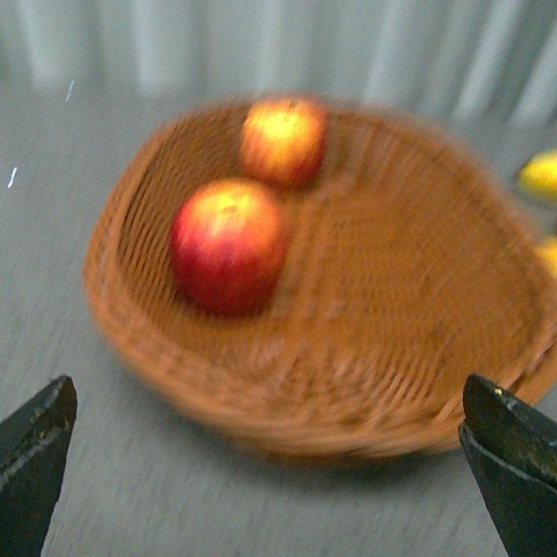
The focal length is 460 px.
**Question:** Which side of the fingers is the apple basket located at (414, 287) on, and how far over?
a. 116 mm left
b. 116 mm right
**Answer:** b

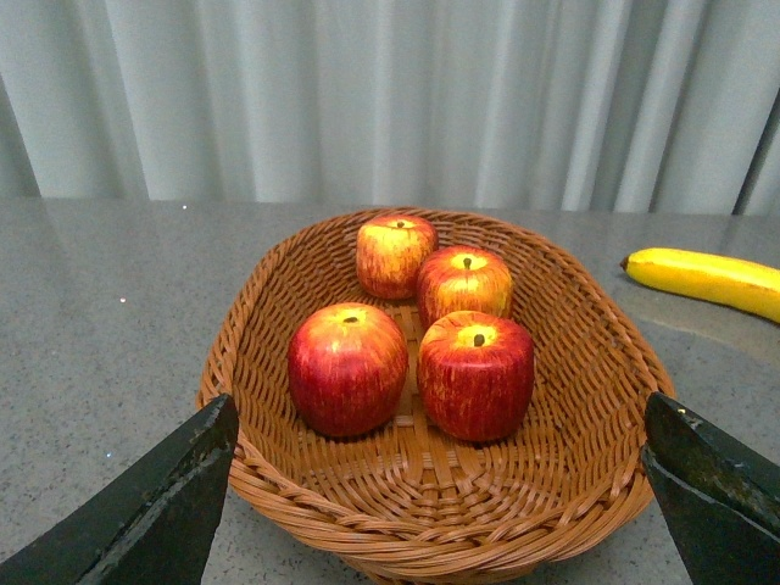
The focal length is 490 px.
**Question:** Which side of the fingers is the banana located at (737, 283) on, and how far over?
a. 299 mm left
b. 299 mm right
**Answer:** b

